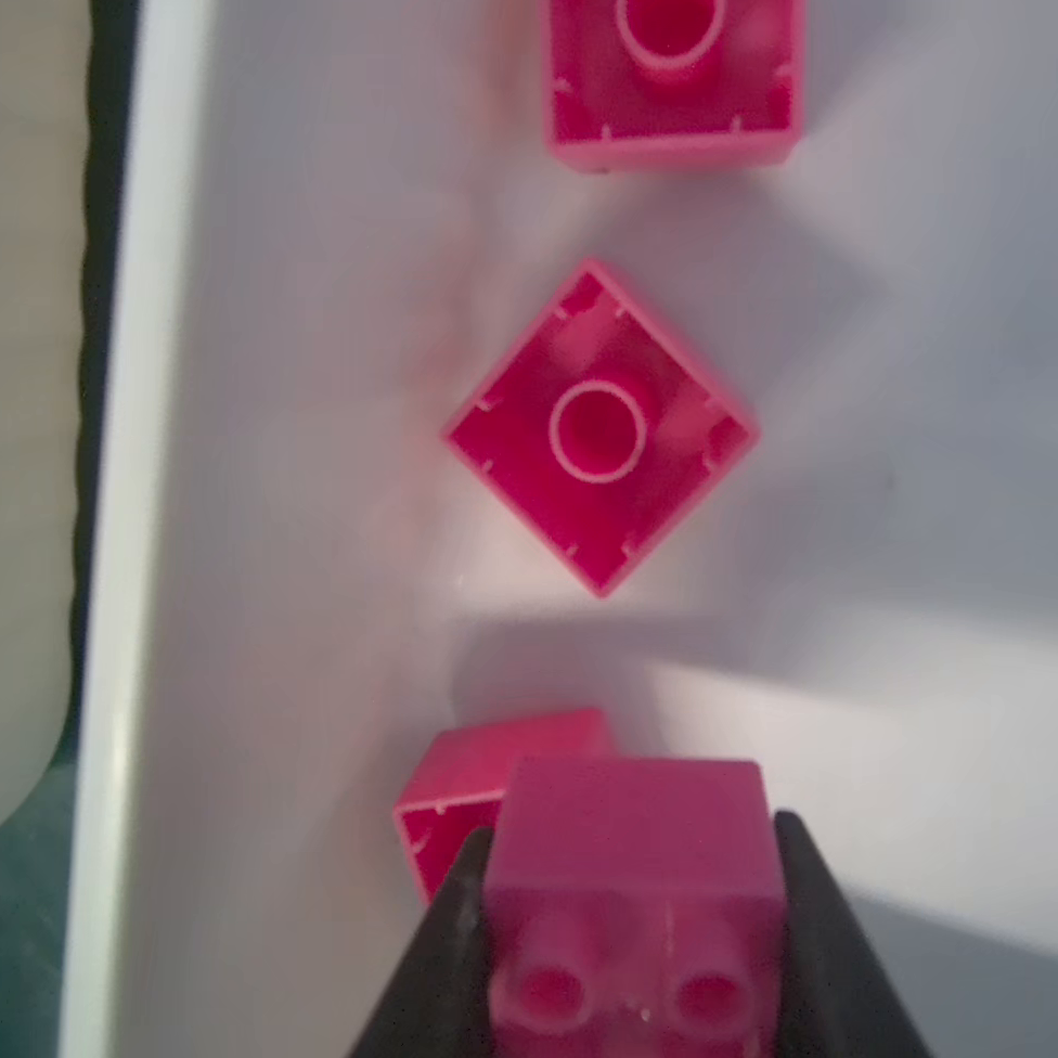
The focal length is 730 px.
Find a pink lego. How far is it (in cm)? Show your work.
Pixel: (634, 868)
Edges: (493, 948), (779, 955)
Size in pixels = sqrt((779 - 493)**2 + (955 - 948)**2) = 286 px
Real size ~ 2.9 cm
Depth = focal length * real size / size in pixels = 730 * 2.9 / 286 = 7.4 cm
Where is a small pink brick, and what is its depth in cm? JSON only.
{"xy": [453, 791], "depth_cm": 11.1}
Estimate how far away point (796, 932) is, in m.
0.074
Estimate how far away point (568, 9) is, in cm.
9.5
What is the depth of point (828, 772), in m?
0.126
